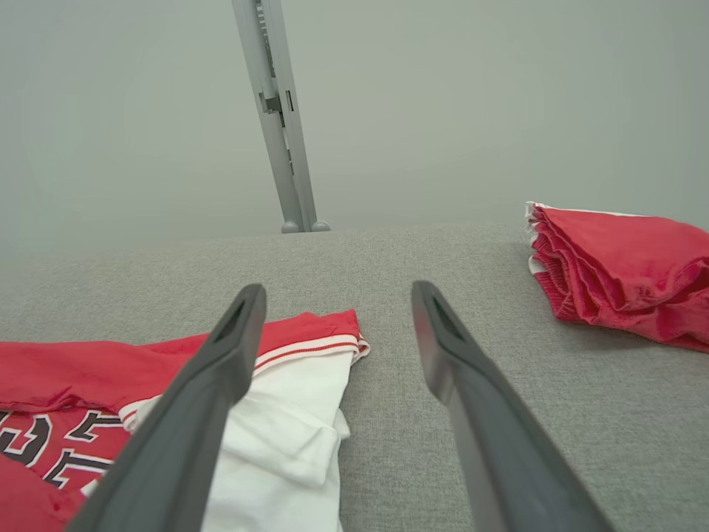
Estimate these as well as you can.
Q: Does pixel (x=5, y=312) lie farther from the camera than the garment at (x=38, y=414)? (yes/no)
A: yes
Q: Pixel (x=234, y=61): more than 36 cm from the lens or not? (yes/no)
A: yes
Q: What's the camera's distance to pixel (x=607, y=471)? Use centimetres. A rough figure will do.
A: 20 cm, roughly.
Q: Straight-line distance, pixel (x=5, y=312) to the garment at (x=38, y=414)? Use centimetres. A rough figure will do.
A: They're about 21 cm apart.
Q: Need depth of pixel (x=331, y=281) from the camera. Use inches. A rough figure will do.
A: Estimated at 14 in.
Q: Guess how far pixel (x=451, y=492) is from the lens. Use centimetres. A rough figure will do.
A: Close to 19 cm.
